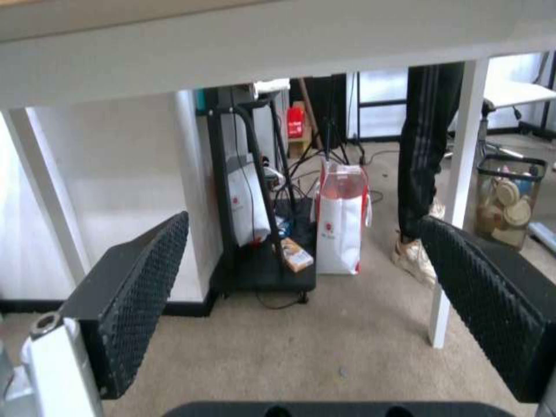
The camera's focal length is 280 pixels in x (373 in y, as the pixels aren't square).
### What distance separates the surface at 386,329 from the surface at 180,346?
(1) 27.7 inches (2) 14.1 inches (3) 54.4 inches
1

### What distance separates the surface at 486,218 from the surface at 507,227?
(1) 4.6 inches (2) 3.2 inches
2

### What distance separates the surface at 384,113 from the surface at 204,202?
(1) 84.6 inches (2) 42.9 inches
1

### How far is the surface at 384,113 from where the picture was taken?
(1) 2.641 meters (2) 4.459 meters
1

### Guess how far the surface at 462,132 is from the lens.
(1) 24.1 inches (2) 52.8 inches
1

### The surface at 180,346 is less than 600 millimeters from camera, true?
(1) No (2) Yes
1

